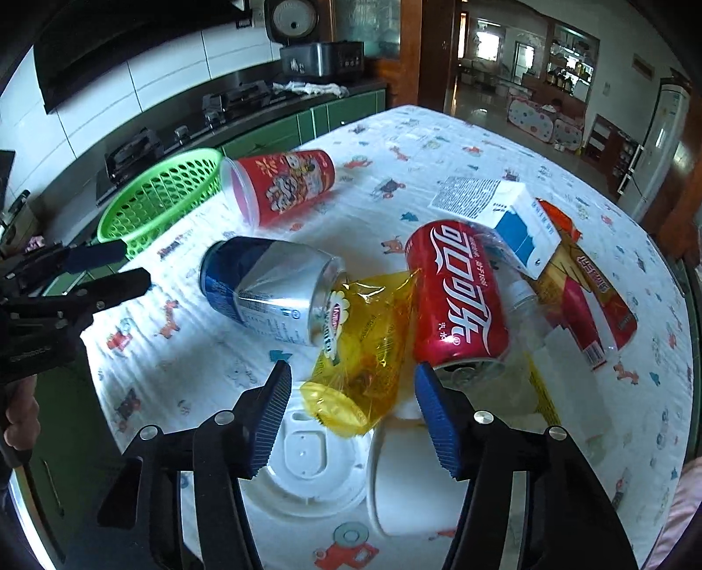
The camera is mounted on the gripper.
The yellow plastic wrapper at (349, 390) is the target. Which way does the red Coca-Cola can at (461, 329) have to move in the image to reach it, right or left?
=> left
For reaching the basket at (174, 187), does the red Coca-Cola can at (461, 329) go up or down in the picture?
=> up
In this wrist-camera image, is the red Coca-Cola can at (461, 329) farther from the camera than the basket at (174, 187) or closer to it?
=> closer
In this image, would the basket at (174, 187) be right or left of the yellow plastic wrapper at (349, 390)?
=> left
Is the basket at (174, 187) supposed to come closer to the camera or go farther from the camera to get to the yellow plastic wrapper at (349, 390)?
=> closer
